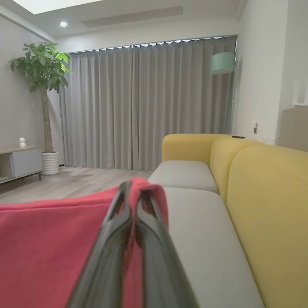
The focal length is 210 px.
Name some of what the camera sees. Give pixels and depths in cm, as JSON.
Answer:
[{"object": "yellow backrest", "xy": [307, 205], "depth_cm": 48.3}]

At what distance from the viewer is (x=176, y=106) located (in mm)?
3384

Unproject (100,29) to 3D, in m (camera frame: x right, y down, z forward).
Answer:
(-0.831, -1.944, 3.351)

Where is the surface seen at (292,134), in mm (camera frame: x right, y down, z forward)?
(784, -110, 1281)

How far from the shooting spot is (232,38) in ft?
10.347

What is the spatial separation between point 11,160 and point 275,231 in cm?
265.4

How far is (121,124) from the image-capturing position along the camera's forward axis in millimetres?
3574

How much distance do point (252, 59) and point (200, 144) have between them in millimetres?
970

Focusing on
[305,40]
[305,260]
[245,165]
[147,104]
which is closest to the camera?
[305,260]

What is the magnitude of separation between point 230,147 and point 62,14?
296.2 cm

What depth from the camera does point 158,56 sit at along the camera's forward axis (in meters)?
3.350

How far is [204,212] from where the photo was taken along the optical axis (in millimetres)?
1025

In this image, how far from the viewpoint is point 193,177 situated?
173.3 cm

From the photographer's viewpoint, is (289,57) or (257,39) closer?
(289,57)

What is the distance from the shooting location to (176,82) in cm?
334.3

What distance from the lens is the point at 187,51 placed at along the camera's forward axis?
128.93 inches

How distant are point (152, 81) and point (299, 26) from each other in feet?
7.342

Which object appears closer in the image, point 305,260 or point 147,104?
point 305,260
